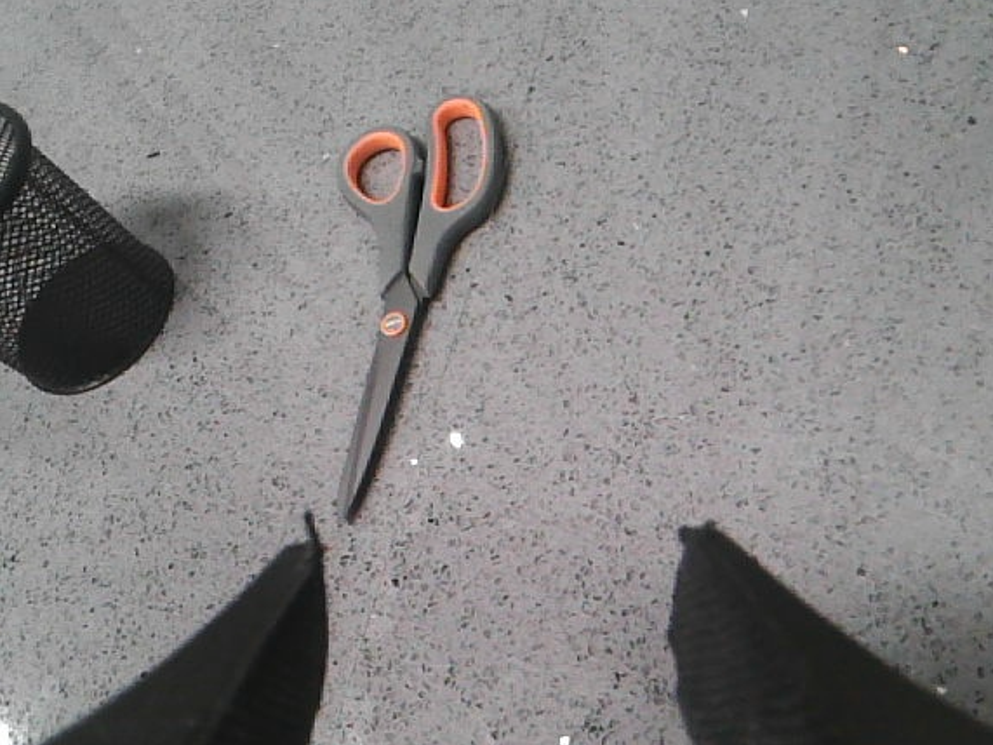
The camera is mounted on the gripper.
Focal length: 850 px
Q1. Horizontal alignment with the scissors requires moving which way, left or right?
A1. Left.

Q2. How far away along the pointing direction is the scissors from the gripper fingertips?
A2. 25.8 cm.

